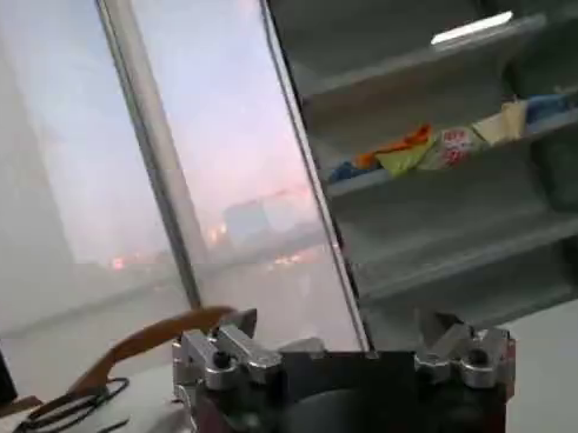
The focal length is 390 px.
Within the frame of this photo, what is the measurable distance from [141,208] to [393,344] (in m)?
1.298

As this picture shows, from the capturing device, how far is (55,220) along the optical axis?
1900 millimetres

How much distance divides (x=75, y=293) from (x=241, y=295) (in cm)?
78.9

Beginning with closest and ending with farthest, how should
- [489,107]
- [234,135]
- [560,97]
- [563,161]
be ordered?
[560,97] < [563,161] < [489,107] < [234,135]

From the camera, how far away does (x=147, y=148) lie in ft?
6.121

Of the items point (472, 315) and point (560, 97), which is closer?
point (560, 97)

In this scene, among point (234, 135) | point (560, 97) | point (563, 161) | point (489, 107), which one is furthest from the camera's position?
point (234, 135)

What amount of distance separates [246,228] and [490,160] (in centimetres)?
112.2

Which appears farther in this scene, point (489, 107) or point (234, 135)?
point (234, 135)

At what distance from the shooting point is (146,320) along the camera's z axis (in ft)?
6.216

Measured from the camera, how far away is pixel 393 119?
163.0 cm

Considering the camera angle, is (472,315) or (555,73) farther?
(472,315)

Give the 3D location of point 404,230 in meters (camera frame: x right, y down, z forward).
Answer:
(0.486, 0.057, 1.602)

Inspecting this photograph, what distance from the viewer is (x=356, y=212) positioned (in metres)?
1.614

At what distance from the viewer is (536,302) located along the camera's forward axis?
1.541m

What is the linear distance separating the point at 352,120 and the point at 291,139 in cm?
32.4

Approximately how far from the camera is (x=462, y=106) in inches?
63.60

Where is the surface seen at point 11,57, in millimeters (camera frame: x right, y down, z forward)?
(-1292, -744, 1900)

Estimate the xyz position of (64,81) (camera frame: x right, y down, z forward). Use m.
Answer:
(-1.052, -0.633, 1.893)

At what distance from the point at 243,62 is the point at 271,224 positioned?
769mm

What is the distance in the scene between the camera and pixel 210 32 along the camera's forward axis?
6.087 ft

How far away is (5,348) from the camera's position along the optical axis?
1916mm

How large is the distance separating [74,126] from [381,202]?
147.1 cm
